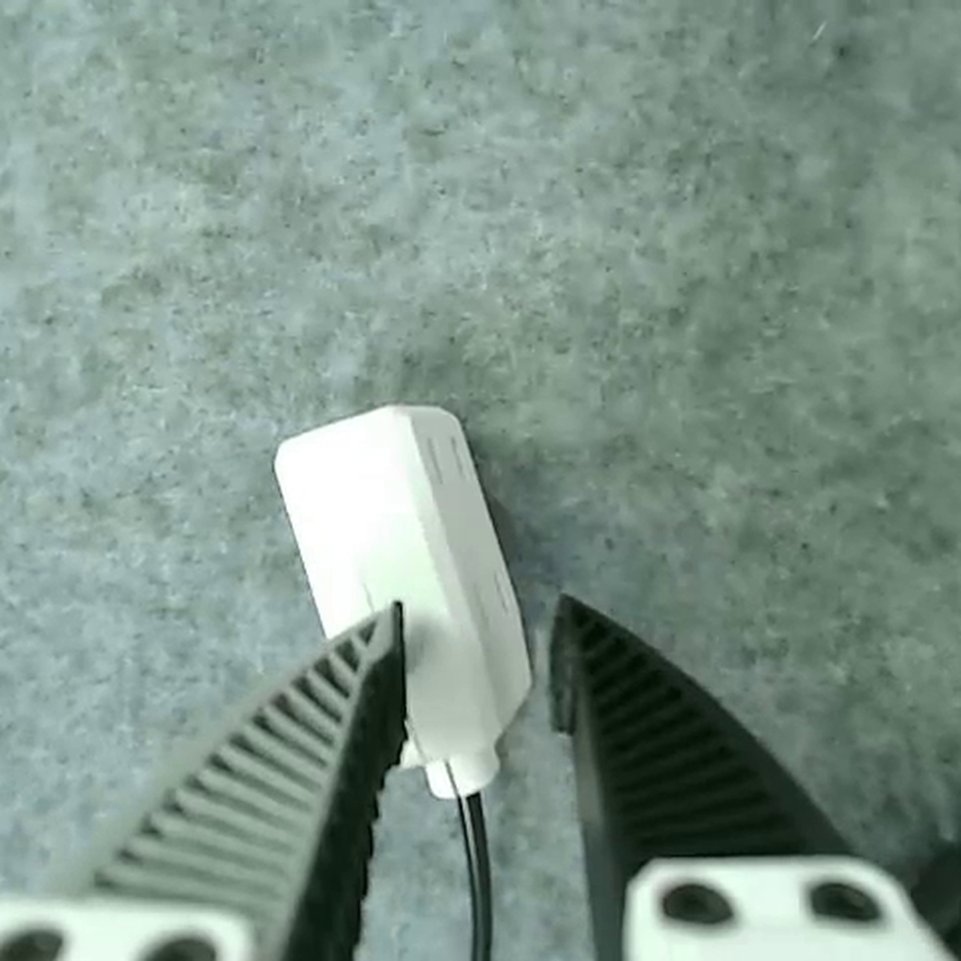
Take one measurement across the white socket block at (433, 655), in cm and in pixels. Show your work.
Real span ~ 5.9 cm
Edges: (358, 414), (476, 793)
Span in pixels = sqrt((476 - 358)**2 + (793 - 414)**2) = 397 px
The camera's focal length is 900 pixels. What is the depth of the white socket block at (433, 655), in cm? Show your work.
Depth = focal length * real span / span in pixels = 900 * 5.9 / 397 = 13.4 cm
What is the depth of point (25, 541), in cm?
15.3
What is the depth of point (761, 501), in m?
0.147
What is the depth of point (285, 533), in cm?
15.1
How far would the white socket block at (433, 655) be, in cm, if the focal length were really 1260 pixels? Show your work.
Depth = focal length * real span / span in pixels = 1260 * 5.9 / 397 = 18.7 cm
